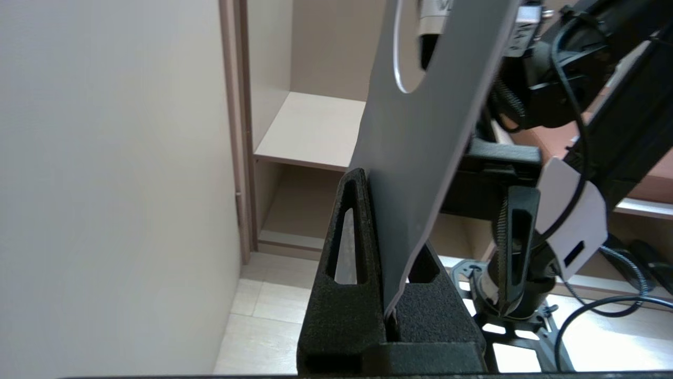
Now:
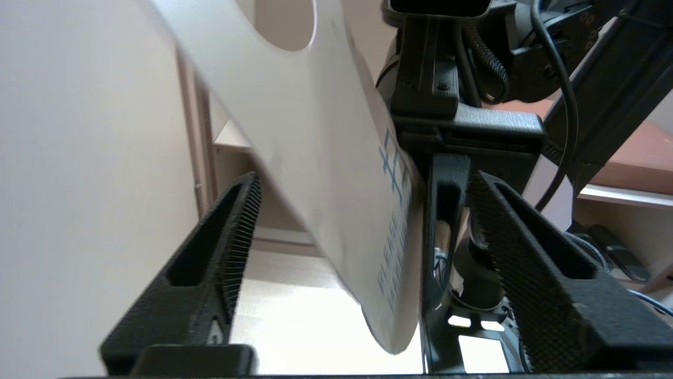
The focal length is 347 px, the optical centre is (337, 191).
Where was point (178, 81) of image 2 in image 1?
[225, 97]
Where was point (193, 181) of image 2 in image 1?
[233, 190]
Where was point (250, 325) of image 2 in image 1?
[283, 328]
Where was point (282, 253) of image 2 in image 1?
[312, 260]
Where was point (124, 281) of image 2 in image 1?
[177, 279]
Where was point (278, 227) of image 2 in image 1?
[307, 234]
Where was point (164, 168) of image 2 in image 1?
[211, 177]
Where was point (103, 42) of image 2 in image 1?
[170, 67]
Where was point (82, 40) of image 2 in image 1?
[155, 66]
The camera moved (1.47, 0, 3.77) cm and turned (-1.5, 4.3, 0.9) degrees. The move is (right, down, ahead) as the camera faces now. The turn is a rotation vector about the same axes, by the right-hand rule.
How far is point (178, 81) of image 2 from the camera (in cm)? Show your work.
Same point in image 1: (225, 97)
Lens distortion: small
With the camera's turn undone = (225, 97) rotated by (1.5, -4.3, -0.9) degrees = (193, 86)
Disparity in x = 193 - 178 = 15 px
Pixels from centre = 193 - 337 = -144 px
Depth = (focal length * move right - pixels from centre * move ahead) / disparity = (347 * 1.47 - (-144) * 3.77) / 15 = (510.09 - (-542.88)) / 15 = 1052.97 / 15 = 70.2 cm
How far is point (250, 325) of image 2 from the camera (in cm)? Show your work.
Same point in image 1: (283, 328)
Lens distortion: small
With the camera's turn undone = (283, 328) rotated by (1.5, -4.3, -0.9) degrees = (259, 321)
Disparity in x = 259 - 250 = 9 px, too small to triangulate
Depth by eye: about 102.2 cm
